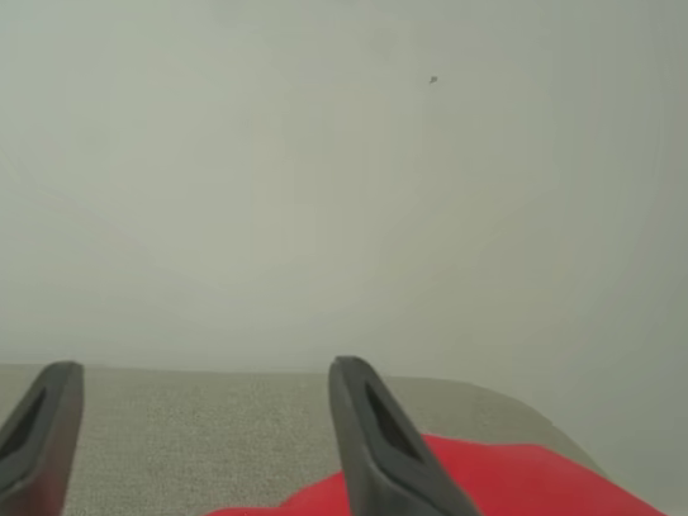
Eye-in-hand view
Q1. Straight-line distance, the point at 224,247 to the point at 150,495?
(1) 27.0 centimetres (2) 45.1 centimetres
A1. 1

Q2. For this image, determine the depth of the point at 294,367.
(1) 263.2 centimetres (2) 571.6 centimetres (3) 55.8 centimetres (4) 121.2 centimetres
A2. 3

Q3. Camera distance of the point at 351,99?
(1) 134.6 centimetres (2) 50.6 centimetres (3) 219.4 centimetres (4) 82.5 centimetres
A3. 2

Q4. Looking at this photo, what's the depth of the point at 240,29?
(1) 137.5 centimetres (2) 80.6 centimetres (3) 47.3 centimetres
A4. 3

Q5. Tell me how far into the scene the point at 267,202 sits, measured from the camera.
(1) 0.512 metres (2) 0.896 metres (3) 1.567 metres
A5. 1

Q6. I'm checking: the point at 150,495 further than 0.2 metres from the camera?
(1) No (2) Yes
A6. 2

